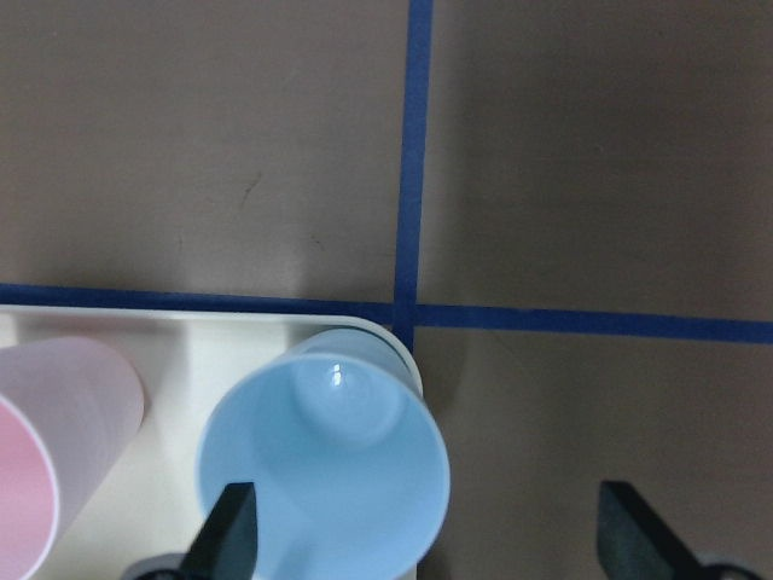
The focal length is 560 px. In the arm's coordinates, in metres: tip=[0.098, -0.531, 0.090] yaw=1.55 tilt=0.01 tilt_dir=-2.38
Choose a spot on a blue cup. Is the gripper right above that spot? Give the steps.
Blue cup: pixel (326, 470)
Spot straight below the gripper: (430, 472)
Offset right in the picture ≈ -0.041 m
Offset up in the picture ≈ -0.024 m
Picture right, in the arm's axes = (cos(yaw), sin(yaw)) = (cos(1.55), sin(1.55)) = (0.021, 1.000)
Picture up, in the arm's axes = (-sin(yaw), cos(yaw)) = (-1.000, 0.021)
Move = offset right × picture right + offset up × picture up = -0.041 × (0.021, 1.000) + (-0.024) × (-1.000, 0.021) = (0.023, -0.042) m
Target = tip + move = (0.098, -0.531) + (0.023, -0.042) = (0.121, -0.573) m
Distance to move = √(0.023² + (-0.042)²) = 0.048 m
Lined up (within 0.02 m)? 0.048 ≥ 0.02, so no
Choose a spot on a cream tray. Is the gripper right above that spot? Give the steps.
Cream tray: pixel (195, 343)
Spot straight below the gripper: (430, 472)
Offset right in the picture ≈ -0.100 m
Offset up in the picture ≈ 0.027 m
Picture right, in the arm's axes = (cos(yaw), sin(yaw)) = (cos(1.55), sin(1.55)) = (0.021, 1.000)
Picture up, in the arm's axes = (-sin(yaw), cos(yaw)) = (-1.000, 0.021)
Move = offset right × picture right + offset up × picture up = -0.100 × (0.021, 1.000) + 0.027 × (-1.000, 0.021) = (-0.029, -0.099) m
Target = tip + move = (0.098, -0.531) + (-0.029, -0.099) = (0.069, -0.630) m
Distance to move = √((-0.029)² + (-0.099)²) = 0.103 m
Lined up (within 0.02 m)? 0.103 ≥ 0.02, so no
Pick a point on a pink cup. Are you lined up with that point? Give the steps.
Pink cup: pixel (54, 424)
Spot straight below the gripper: (430, 472)
Offset right in the picture ≈ -0.118 m
Offset up in the picture ≈ 0.016 m
Picture right, in the arm's axes = (cos(yaw), sin(yaw)) = (cos(1.55), sin(1.55)) = (0.021, 1.000)
Picture up, in the arm's axes = (-sin(yaw), cos(yaw)) = (-1.000, 0.021)
Move = offset right × picture right + offset up × picture up = -0.118 × (0.021, 1.000) + 0.016 × (-1.000, 0.021) = (-0.018, -0.118) m
Target = tip + move = (0.098, -0.531) + (-0.018, -0.118) = (0.080, -0.649) m
Distance to move = √((-0.018)² + (-0.118)²) = 0.119 m
Lined up (within 0.02 m)? 0.119 ≥ 0.02, so no
